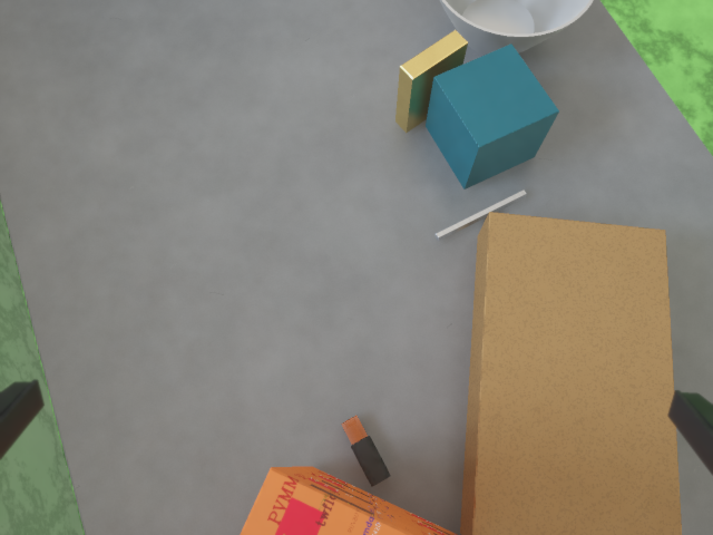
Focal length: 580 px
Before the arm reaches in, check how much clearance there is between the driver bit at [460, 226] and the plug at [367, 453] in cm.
13.8 cm
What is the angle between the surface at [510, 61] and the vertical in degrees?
90°
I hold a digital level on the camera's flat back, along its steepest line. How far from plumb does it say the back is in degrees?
71°
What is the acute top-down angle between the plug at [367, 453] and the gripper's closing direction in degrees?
61°
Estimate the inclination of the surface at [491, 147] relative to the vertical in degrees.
1°
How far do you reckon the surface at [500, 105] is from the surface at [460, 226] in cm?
8.9 cm
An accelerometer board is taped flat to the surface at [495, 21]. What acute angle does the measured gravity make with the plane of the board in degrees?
90°
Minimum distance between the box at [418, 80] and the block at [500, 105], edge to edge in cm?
0.4 cm
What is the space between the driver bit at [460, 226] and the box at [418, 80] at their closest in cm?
8.5 cm
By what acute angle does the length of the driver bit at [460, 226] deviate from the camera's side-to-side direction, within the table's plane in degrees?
27°
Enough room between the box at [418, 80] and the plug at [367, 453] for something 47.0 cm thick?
no
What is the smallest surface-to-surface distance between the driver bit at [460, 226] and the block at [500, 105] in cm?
2.0 cm
